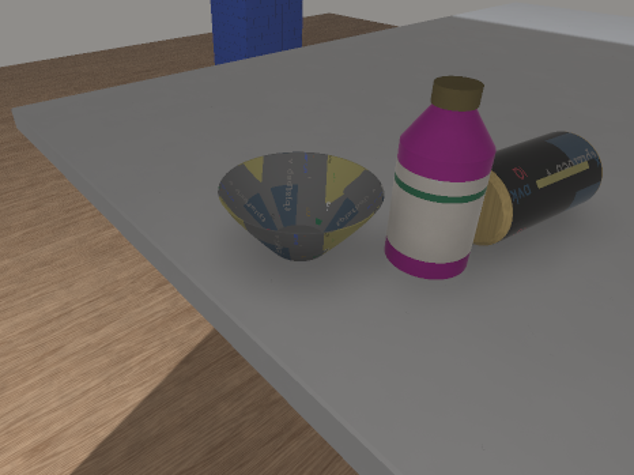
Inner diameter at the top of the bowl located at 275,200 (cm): 12
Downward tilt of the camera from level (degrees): 35
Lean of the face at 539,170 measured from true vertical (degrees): 54
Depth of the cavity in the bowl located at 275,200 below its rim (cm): 5
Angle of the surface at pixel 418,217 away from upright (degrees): 0
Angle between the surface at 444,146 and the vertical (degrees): 34
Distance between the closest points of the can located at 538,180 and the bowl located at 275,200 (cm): 6
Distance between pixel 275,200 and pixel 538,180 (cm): 20
